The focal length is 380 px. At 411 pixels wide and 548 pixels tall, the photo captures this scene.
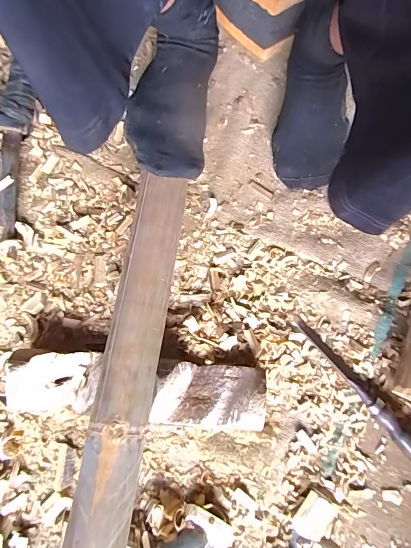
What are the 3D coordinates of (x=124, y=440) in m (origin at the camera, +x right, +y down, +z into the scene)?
(-0.079, 0.161, 0.365)

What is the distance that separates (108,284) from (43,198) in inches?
5.90

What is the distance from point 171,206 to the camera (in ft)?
1.460

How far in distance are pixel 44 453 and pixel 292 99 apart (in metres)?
0.542

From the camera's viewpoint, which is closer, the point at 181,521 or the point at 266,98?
the point at 181,521

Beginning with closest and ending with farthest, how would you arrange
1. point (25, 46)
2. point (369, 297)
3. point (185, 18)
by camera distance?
point (25, 46)
point (185, 18)
point (369, 297)

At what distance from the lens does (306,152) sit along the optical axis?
50.8 cm

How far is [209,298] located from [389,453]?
287mm

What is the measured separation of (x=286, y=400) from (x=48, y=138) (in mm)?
473

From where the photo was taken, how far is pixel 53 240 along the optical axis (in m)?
0.500

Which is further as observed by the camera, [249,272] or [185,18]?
[249,272]

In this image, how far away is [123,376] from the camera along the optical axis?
1.257 feet

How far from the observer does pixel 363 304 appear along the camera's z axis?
49.6cm

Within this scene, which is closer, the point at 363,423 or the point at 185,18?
the point at 185,18

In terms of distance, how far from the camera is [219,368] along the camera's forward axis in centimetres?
46.0

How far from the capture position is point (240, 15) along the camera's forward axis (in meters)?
0.516

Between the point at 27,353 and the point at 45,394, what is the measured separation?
0.053m

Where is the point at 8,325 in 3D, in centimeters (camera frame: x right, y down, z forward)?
(-25.4, 6.7, 48.1)

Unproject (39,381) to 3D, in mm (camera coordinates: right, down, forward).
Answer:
(-193, 126, 436)

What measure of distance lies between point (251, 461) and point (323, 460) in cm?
8.6

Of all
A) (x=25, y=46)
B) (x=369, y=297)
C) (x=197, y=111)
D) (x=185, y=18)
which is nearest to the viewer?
(x=25, y=46)

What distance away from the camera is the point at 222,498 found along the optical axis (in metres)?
0.443

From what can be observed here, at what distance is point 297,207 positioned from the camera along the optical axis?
52.3cm
